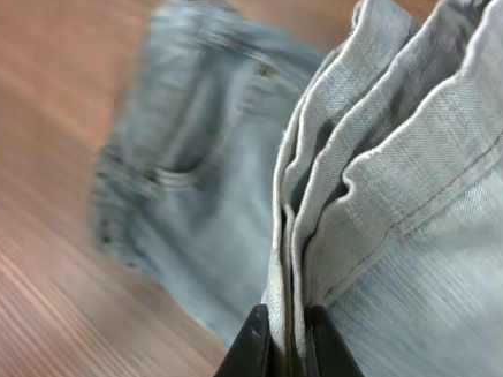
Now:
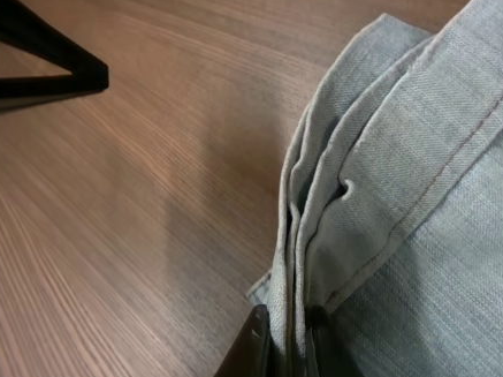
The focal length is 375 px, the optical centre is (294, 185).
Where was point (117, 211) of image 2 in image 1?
[0, 130]
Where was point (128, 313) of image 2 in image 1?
[13, 206]
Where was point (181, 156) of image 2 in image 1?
[51, 82]
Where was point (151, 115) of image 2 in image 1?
[24, 50]
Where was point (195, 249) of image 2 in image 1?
[64, 151]
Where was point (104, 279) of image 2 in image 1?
out of view
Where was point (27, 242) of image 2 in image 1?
out of view
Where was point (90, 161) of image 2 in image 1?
out of view
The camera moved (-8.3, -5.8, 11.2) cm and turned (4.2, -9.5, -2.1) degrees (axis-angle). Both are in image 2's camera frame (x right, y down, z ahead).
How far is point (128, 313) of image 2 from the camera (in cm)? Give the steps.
Same point in image 1: (13, 206)
Lens distortion: small
Without the rotation = (13, 206) rotated by (-4.2, 9.5, 2.1) degrees = (98, 222)
Parallax in y = 222 - 313 = -91 px
Pixels from centre = 222 - 185 = 37 px
Depth = (focal length · move down - pixels from centre · move ahead) / parallax = (375 · (-5.8) - 37 · 11.2) / (-91) = (-2175 - 414.4) / (-91) = -2589.4 / (-91) = 28.5 cm
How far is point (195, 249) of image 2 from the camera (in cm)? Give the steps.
Same point in image 1: (64, 151)
Lens distortion: small
Without the rotation = (64, 151) rotated by (-4.2, 9.5, 2.1) degrees = (144, 174)
Parallax in y = 174 - 249 = -75 px
Pixels from centre = 174 - 185 = -11 px
Depth = (focal length · move down - pixels from centre · move ahead) / parallax = (375 · (-5.8) - (-11) · 11.2) / (-75) = (-2175 - (-123.2)) / (-75) = -2051.8 / (-75) = 27.4 cm
